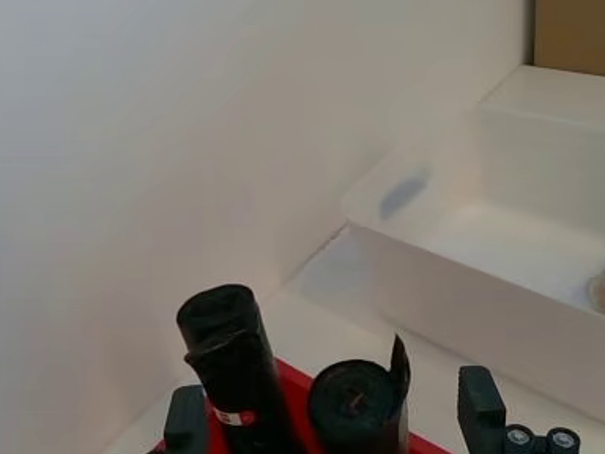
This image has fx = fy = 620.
Looking through the camera, the point at (426, 398) is about 0.487 metres away.
The camera is separated from the point at (289, 70) by 0.540 metres.
Looking at the point at (342, 24) and the point at (18, 73), the camera sits closer to the point at (18, 73).
Ranking the point at (467, 328) and the point at (487, 429) by depth, the farther comes out as the point at (467, 328).
A string stretched from the point at (426, 398) to the point at (467, 328) would measure 0.064 metres.
Taking depth into account, the point at (342, 24) and the point at (289, 70) are 0.079 metres apart.
